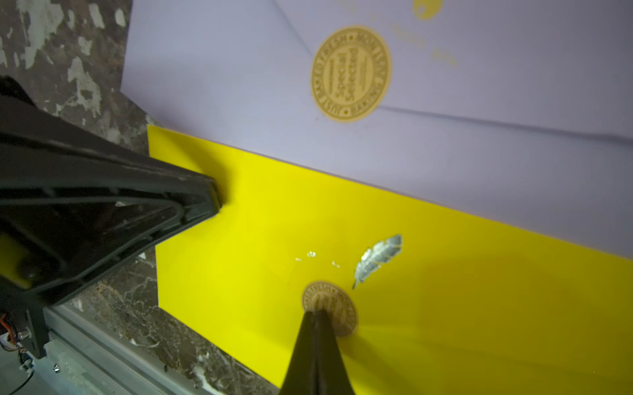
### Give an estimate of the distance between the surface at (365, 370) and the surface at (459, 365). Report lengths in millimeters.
34 mm

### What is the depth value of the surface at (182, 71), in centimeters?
9.7 cm

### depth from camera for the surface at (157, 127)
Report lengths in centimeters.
11.2 cm

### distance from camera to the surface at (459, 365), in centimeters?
7.3 cm

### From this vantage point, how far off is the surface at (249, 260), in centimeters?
10.1 cm

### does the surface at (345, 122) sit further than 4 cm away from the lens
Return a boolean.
true

